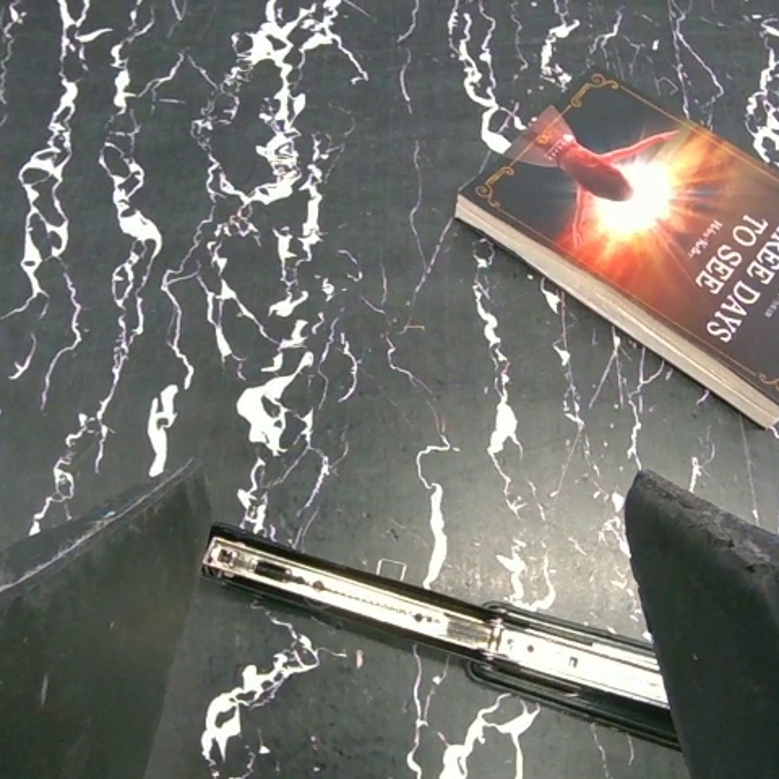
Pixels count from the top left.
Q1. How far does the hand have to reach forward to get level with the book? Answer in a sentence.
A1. The remaining forward travel before the fingers are even with the book is 240 millimeters.

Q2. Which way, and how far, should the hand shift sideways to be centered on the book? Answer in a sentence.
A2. Seen from the wrist camera, the book is offset from the fingertips by 145 millimeters to the right.

